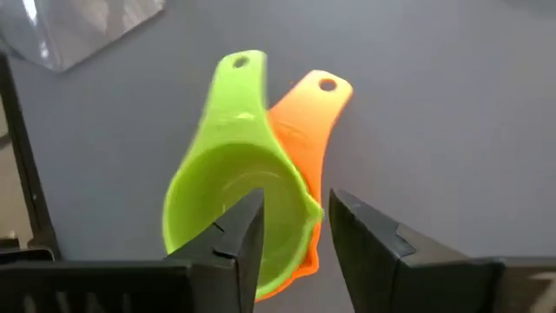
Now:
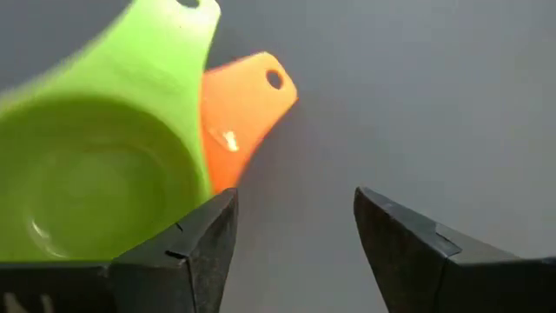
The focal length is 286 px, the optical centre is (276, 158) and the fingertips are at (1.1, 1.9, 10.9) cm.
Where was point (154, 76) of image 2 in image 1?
[237, 119]
